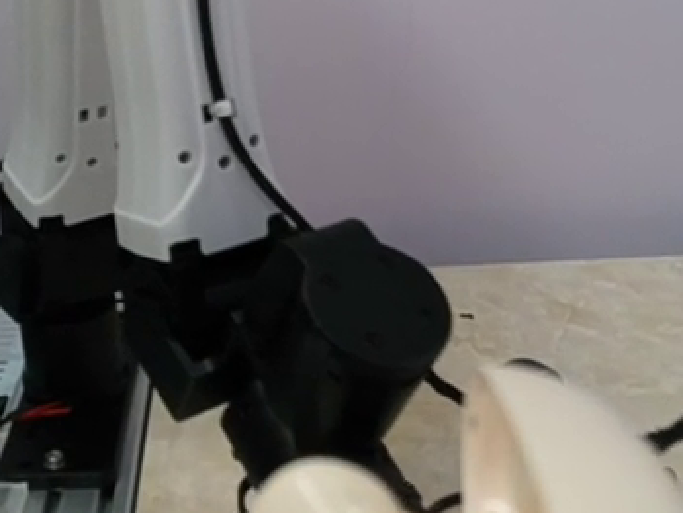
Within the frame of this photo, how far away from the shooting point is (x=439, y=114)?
81.2 cm

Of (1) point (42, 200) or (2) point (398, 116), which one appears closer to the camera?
(1) point (42, 200)

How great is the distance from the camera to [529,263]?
0.816 m

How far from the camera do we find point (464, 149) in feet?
2.713

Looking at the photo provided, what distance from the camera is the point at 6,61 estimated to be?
76.1cm

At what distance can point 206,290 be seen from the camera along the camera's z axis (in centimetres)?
41.3

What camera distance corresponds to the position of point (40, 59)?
48.2 cm

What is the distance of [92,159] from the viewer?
0.525 metres

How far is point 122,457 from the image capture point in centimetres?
57.5

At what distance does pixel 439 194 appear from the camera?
84.2 cm

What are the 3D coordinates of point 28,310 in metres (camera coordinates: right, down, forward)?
(-0.182, 0.031, 0.565)

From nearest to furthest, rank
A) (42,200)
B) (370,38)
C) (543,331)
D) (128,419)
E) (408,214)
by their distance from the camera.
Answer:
(42,200)
(128,419)
(543,331)
(370,38)
(408,214)

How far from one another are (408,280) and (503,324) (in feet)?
1.212

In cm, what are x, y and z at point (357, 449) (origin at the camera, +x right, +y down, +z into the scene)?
(0.6, 7.3, 37.3)

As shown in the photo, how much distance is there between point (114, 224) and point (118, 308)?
79 millimetres

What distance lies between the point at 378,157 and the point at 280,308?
469 millimetres

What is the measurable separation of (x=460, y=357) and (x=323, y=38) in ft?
0.911

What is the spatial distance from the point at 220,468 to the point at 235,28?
0.272 metres

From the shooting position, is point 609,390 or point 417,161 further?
point 417,161

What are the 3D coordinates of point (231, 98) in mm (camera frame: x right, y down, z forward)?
(-45, -65, 404)

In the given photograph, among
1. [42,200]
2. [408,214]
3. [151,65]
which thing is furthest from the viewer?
[408,214]

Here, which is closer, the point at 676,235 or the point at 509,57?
the point at 509,57

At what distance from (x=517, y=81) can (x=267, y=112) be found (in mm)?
206
